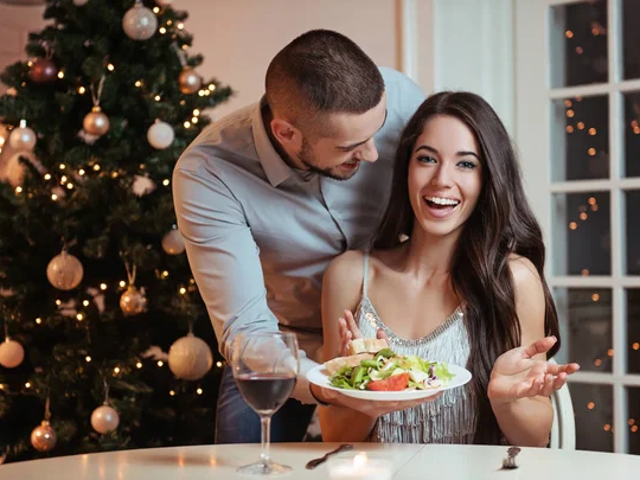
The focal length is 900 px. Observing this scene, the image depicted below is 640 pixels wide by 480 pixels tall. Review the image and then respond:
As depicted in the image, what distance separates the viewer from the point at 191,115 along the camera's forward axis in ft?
10.8

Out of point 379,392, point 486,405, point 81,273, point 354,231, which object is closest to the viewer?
point 379,392

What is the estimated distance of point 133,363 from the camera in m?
3.13

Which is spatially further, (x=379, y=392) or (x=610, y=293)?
(x=610, y=293)

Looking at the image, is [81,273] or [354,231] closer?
[354,231]

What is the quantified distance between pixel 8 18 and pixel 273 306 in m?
2.66

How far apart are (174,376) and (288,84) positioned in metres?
1.55

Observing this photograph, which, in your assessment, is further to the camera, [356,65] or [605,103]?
[605,103]

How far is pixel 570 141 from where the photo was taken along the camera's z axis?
349cm

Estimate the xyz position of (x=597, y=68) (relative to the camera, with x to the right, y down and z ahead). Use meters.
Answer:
(1.06, -0.66, 3.43)

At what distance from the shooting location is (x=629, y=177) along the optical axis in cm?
336

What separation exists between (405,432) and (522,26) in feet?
6.76

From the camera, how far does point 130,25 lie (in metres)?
3.08

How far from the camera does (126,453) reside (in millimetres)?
1489

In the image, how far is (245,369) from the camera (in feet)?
4.22

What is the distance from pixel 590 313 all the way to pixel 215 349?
4.72ft

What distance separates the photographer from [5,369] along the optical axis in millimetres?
3303

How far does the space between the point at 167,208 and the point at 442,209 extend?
129 centimetres

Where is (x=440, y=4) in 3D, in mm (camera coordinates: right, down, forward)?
(477, -936, 3560)

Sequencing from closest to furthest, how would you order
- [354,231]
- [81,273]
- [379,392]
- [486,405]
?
1. [379,392]
2. [486,405]
3. [354,231]
4. [81,273]

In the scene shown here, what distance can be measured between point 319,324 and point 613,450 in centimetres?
158

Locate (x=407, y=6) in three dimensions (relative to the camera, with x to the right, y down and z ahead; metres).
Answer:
(0.35, -0.93, 3.56)

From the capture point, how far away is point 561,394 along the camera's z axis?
6.33ft
